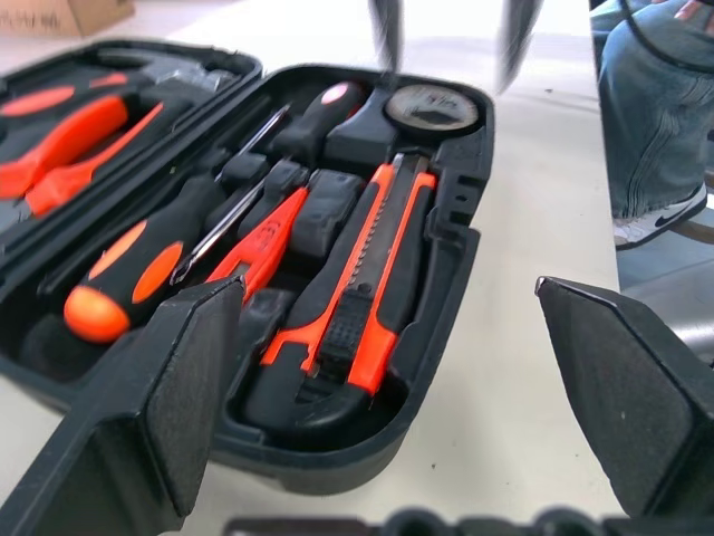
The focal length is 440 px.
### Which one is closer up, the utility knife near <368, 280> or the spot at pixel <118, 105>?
The utility knife near <368, 280>

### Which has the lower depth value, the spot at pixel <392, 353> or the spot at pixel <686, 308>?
The spot at pixel <392, 353>

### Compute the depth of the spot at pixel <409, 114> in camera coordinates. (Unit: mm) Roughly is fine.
241 millimeters

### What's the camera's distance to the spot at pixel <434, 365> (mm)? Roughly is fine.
126 millimeters

